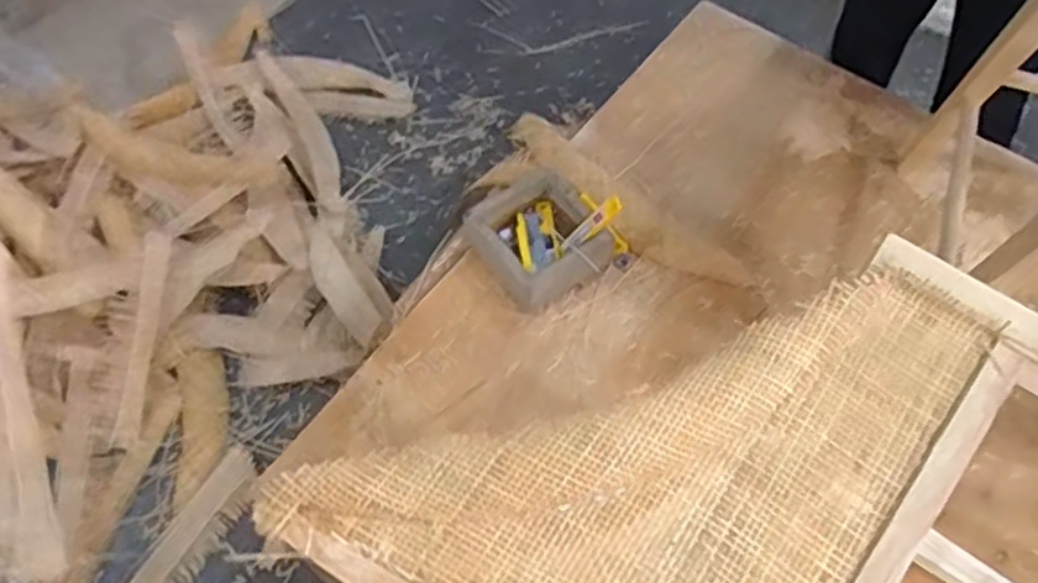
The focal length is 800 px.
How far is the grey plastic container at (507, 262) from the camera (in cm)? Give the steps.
Edge pixels: (501, 191), (577, 286)
Physical size ≈ 18.7 cm
Apparent size = √((577 - 501)² + (286 - 191)²) = 122 px
Distance = focal length · physical size / apparent size = 800 · 18.7 / 122 = 122.6 cm
